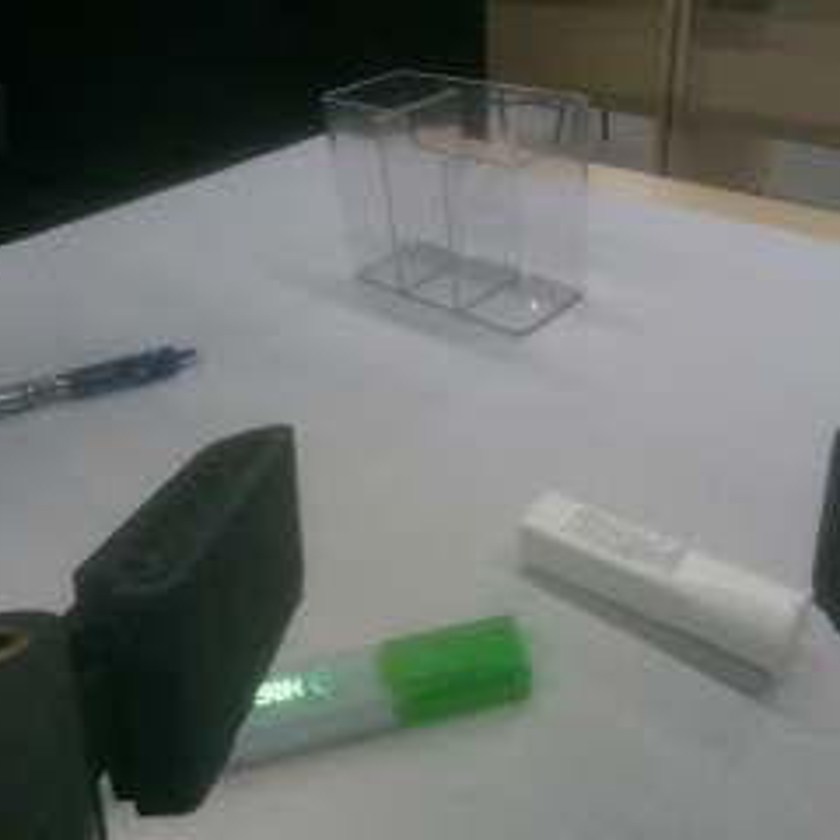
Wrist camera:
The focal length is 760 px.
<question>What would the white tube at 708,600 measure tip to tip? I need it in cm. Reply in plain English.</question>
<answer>Somewhere around 8.6 cm.</answer>
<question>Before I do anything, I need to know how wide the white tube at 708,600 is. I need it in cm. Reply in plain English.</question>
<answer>That'd be about 2.3 cm.</answer>
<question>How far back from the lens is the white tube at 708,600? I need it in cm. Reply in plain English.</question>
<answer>Around 21.6 cm.</answer>
